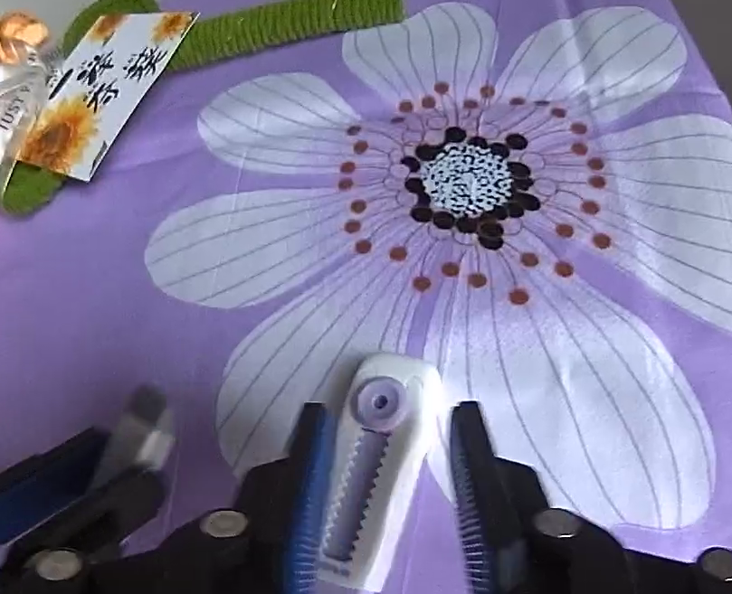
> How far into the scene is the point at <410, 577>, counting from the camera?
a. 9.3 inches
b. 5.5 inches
b
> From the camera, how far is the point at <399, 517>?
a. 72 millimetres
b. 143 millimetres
b
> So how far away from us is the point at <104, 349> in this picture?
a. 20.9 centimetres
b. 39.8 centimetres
a
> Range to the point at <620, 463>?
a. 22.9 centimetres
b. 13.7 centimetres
b
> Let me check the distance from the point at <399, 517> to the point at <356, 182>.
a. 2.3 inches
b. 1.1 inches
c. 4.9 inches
c
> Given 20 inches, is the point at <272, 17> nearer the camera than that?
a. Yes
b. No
a
